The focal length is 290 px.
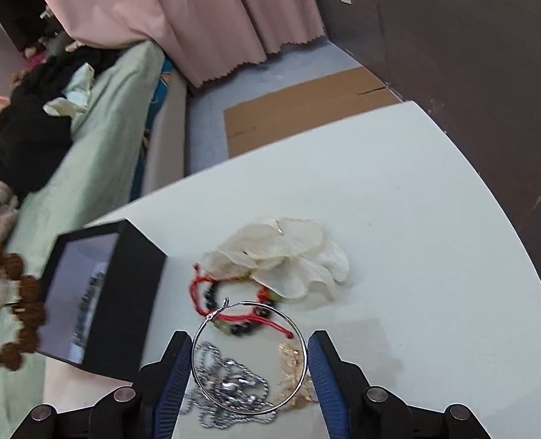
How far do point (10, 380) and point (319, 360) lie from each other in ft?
1.290

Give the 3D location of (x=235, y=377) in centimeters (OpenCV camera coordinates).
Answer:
(-2.2, 10.0, 16.6)

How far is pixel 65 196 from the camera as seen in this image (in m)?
0.416

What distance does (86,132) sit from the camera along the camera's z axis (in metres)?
0.575

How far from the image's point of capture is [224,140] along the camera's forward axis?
3.694 ft

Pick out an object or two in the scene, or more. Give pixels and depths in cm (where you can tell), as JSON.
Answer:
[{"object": "bed", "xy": [92, 138], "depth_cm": 53.4}, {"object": "thin silver hoop", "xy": [250, 356]}]

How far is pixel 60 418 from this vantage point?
0.164ft

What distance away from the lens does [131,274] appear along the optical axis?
200mm

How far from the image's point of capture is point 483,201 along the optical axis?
177mm

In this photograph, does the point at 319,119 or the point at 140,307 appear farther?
the point at 319,119

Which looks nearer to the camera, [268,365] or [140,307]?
[268,365]

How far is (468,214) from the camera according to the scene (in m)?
0.177

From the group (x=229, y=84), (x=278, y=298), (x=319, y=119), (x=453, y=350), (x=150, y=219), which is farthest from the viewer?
(x=229, y=84)

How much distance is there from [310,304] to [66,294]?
229mm

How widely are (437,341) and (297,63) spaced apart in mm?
1501

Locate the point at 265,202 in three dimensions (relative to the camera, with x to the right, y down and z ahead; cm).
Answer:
(-0.4, -1.5, 24.6)

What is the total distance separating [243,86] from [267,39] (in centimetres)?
30.6

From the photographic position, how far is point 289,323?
0.179 m
